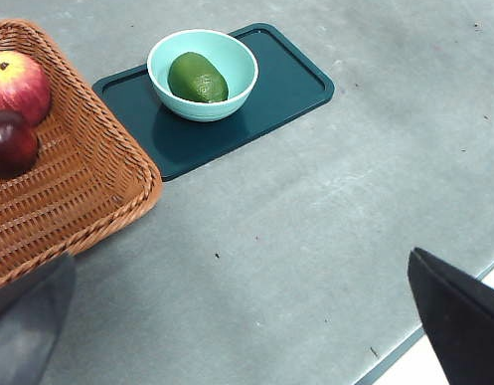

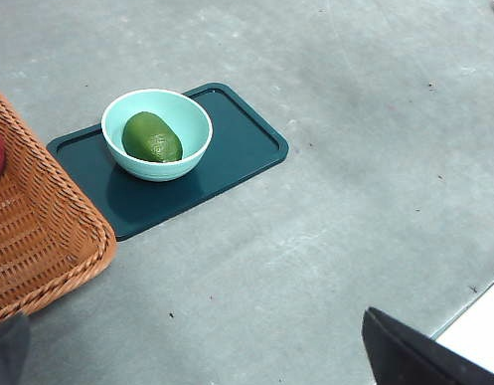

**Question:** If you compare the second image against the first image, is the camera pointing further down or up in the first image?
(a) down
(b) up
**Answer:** (a)

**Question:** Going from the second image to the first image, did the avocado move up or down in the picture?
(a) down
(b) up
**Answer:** (b)

